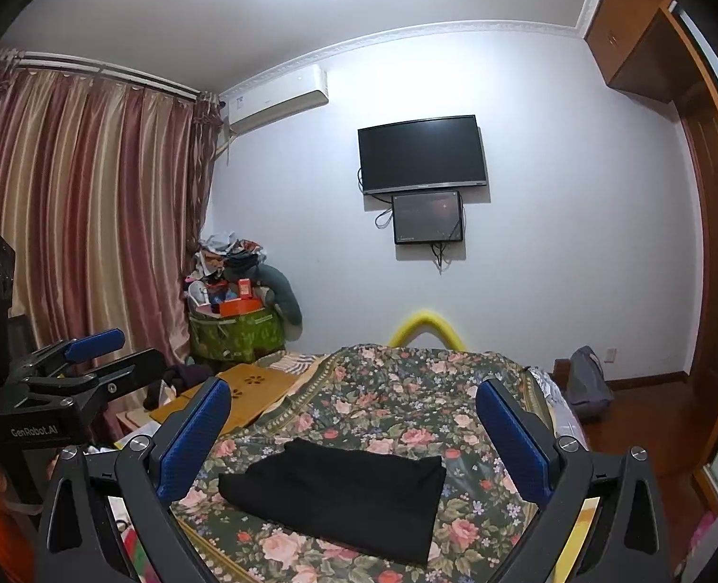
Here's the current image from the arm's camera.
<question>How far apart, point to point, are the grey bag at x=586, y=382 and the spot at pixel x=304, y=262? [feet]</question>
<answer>The distance of the grey bag at x=586, y=382 from the spot at pixel x=304, y=262 is about 6.2 feet.</answer>
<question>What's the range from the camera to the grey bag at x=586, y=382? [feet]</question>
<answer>From where the picture was taken, the grey bag at x=586, y=382 is about 3.8 feet away.</answer>
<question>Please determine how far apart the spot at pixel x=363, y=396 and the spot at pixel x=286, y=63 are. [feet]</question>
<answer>Between the spot at pixel x=363, y=396 and the spot at pixel x=286, y=63, the distance is 7.8 feet.</answer>
